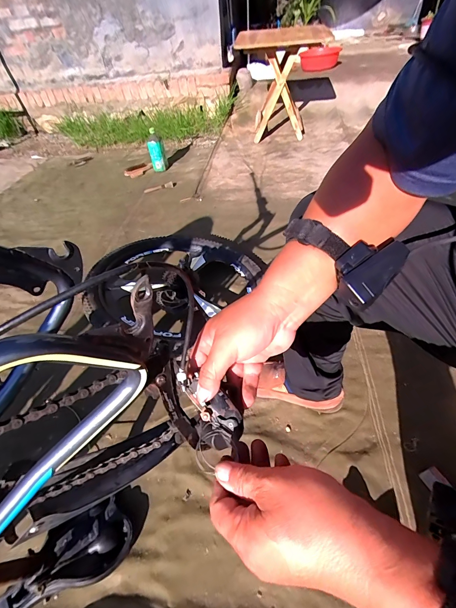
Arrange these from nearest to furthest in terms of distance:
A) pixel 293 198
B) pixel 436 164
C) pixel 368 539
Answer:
pixel 368 539, pixel 436 164, pixel 293 198

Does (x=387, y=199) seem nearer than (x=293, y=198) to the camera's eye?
Yes

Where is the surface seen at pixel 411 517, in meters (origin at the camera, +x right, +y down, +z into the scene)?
(0.326, 0.380, 0.521)

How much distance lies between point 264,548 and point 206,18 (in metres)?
2.420

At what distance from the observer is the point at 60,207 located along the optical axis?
1445 millimetres

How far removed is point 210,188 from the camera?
1.466 m

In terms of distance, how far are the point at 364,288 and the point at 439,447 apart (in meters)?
0.582

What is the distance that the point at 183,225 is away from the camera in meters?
1.283

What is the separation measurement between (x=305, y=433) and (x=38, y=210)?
1.576 m

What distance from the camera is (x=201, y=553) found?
51.3 centimetres

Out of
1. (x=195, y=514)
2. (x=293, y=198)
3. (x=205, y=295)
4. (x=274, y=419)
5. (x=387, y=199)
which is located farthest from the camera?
(x=293, y=198)

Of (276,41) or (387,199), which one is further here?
(276,41)

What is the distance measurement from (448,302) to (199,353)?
0.962ft

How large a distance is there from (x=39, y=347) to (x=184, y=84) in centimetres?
245.7

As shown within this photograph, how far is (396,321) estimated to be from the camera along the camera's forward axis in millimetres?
400

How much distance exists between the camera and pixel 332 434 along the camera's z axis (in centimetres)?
63.9

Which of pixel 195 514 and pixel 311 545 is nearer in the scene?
pixel 311 545

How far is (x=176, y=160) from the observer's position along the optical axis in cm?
180.9

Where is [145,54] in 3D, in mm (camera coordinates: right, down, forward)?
(-555, -1670, 1937)

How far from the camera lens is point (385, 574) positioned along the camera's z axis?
15.6 centimetres

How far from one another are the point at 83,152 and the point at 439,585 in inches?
104.18

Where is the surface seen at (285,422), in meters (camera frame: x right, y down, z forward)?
(0.131, 0.271, 0.667)

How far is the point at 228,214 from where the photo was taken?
1.305 metres
